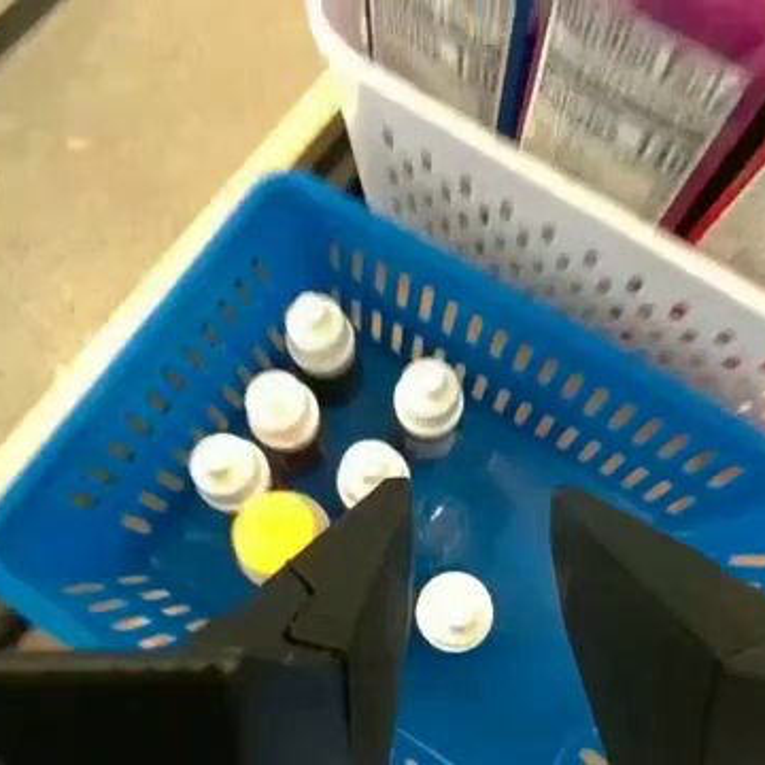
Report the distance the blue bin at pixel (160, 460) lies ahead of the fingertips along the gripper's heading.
about 5.9 centimetres
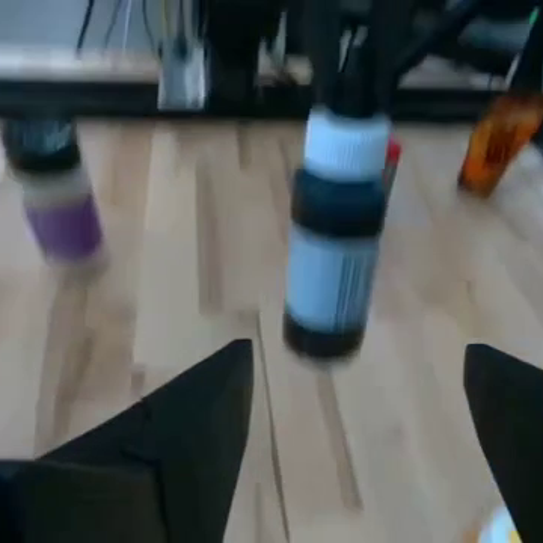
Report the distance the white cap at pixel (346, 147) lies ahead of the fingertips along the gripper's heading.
about 6.3 centimetres
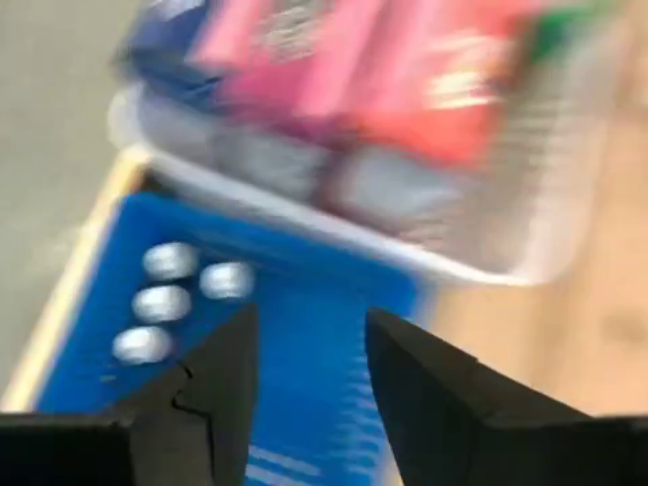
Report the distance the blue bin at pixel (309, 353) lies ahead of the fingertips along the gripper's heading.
about 11.1 centimetres
